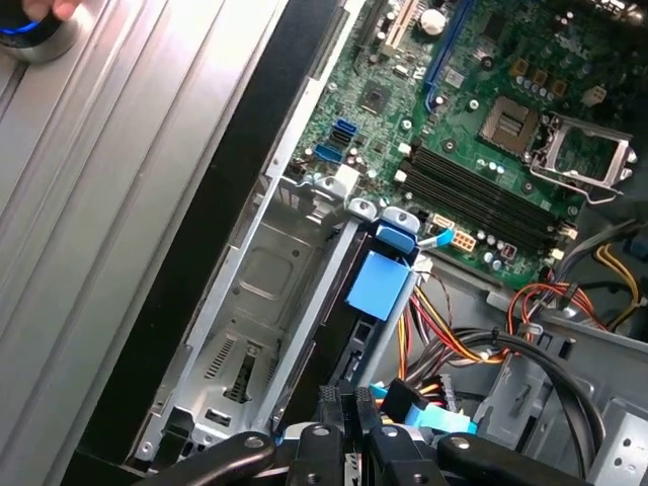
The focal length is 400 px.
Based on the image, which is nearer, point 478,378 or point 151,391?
point 151,391

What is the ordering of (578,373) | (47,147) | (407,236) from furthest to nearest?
(47,147) → (578,373) → (407,236)

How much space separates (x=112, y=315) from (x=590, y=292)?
16.17 inches

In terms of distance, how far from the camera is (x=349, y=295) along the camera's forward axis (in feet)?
0.587

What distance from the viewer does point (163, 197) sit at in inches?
12.99

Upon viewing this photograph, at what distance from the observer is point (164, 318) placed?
0.157 m

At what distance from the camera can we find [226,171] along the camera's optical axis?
158 millimetres

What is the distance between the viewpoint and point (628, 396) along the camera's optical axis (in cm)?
22.6

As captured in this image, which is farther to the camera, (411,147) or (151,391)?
(411,147)

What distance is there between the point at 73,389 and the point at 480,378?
0.344 metres

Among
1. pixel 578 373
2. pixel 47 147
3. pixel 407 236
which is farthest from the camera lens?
pixel 47 147

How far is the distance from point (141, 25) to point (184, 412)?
309mm

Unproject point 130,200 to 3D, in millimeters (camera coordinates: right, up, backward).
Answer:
(-160, 39, -328)

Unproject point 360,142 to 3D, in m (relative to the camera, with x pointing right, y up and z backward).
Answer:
(0.030, 0.085, -0.321)

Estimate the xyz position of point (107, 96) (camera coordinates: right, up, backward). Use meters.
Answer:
(-0.177, 0.124, -0.324)

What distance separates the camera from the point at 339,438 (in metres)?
0.105

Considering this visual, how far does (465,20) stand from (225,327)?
321 mm

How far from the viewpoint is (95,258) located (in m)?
0.326

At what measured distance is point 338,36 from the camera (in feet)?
0.550

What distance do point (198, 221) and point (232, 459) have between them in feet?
0.305

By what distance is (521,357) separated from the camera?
292 mm

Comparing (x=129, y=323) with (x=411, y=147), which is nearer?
(x=411, y=147)

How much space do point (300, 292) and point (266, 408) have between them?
15.7 centimetres
